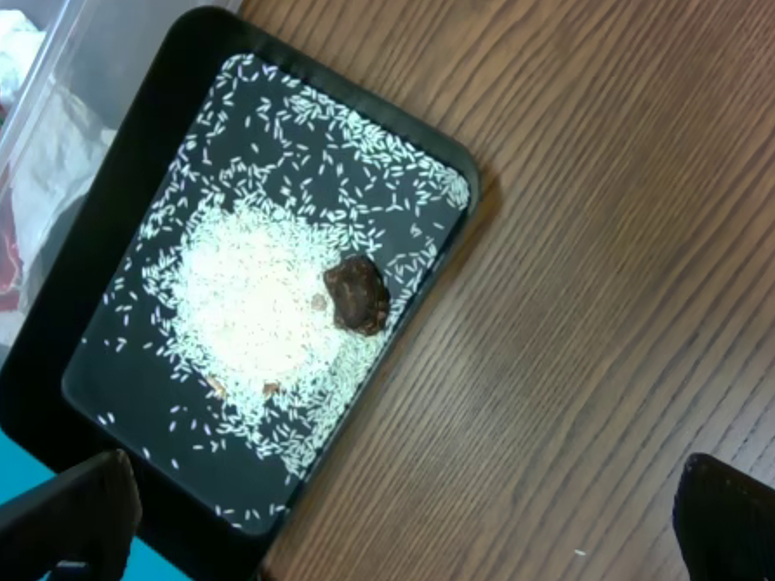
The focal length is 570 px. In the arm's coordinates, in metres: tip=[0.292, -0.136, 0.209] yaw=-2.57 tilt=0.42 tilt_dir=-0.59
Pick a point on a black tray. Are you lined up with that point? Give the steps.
Black tray: pixel (82, 376)
Where the gripper would land: (473, 321)
Gap right in the image ~ -0.248 m
Gap up in the image ~ -0.043 m
Image right, in the arm's axes = (cos(yaw), sin(yaw)) = (cos(-2.57), sin(-2.57)) = (-0.841, -0.541)
Image up, in the arm's axes = (-sin(yaw), cos(yaw)) = (0.541, -0.841)
Move = gap right * image right + gap up * image up = -0.248 * (-0.841, -0.541) + (-0.043) * (0.541, -0.841) = (0.185, 0.170) m
Target = tip + move = (0.292, -0.136) + (0.185, 0.170) = (0.477, 0.034) m
Distance to move = sqrt(0.185**2 + 0.170**2) = 0.251 m
Lined up (within 0.02 m)? 0.251 >= 0.02, so no
